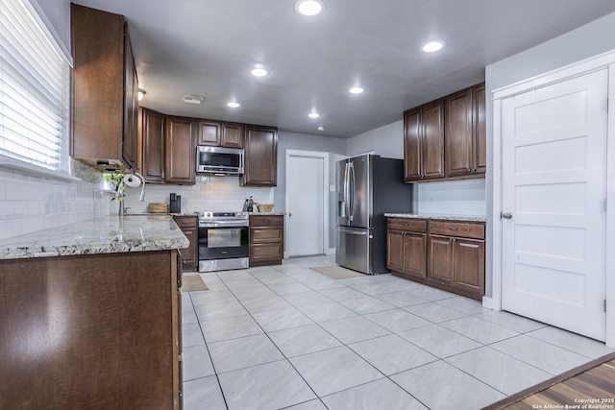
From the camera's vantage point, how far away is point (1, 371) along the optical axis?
99cm

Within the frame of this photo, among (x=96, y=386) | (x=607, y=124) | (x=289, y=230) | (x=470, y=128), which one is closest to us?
(x=96, y=386)

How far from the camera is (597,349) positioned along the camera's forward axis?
7.22ft

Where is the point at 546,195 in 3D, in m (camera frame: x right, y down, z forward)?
(2.00, -0.08, 2.66)

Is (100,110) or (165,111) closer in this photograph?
(100,110)

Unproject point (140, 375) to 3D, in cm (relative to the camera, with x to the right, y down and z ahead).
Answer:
(-63, 65, 120)

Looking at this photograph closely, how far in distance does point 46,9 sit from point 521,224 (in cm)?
370

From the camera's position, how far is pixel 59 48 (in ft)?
6.06

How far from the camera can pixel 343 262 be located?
16.5 ft

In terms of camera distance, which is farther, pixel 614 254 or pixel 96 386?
pixel 614 254

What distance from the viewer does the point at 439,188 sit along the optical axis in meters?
4.41

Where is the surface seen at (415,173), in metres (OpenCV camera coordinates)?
(1.47, -0.43, 4.33)

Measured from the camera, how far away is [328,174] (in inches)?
249

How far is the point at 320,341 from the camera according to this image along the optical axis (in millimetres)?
2318

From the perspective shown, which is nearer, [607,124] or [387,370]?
[387,370]

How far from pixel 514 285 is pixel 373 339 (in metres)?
1.52

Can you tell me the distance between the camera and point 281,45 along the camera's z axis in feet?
8.90

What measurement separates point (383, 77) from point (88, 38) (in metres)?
2.62

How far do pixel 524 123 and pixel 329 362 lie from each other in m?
2.60

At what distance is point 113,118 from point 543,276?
3.57m

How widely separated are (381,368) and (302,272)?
2803 millimetres

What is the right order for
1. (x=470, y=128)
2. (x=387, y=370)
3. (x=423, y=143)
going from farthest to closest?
(x=423, y=143)
(x=470, y=128)
(x=387, y=370)

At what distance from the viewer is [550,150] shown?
104 inches
